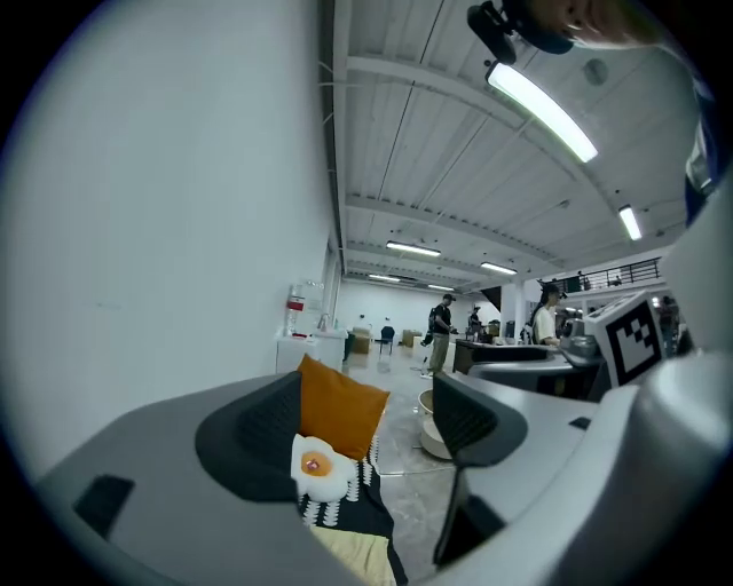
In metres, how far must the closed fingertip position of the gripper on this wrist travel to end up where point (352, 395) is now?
0.839

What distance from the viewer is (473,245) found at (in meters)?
3.740

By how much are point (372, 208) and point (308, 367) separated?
8.955ft

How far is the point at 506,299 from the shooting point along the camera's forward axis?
4.515 m

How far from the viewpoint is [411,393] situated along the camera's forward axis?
2741 millimetres

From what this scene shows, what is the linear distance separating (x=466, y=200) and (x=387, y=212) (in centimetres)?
136.6

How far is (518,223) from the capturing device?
270.2cm

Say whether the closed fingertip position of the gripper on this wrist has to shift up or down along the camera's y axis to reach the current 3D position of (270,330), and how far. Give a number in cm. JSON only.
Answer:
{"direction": "down", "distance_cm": 19.4}

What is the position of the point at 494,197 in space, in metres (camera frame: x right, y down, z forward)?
(1.932, -1.537, 2.242)

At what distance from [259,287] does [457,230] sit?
340.6 cm

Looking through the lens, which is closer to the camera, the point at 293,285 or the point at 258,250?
the point at 258,250

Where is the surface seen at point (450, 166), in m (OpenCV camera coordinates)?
(1.014, -1.671, 1.875)

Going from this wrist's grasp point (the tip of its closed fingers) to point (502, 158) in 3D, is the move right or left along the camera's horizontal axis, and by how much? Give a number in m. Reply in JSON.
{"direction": "right", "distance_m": 1.581}

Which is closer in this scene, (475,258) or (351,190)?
(351,190)

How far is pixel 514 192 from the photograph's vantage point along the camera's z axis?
200.3 centimetres

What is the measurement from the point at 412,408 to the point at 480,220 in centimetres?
346.4

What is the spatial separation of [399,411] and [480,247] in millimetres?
3932

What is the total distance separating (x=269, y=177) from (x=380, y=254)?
12.507ft

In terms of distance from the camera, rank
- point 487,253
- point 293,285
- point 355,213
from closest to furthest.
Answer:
point 293,285 < point 355,213 < point 487,253

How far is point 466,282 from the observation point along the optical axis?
4836 millimetres

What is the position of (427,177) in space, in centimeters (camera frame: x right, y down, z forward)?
(78.2, -166.8, 218.1)

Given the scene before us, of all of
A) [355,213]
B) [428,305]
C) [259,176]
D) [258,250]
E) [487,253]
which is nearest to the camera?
[259,176]

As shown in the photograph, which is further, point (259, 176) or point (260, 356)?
point (260, 356)

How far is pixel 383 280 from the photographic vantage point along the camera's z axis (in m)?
5.063

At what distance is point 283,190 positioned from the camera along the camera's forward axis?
3.005 ft

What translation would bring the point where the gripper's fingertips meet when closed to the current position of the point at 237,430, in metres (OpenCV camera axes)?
(-0.049, -0.012, -0.075)

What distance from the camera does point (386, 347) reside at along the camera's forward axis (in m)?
4.990
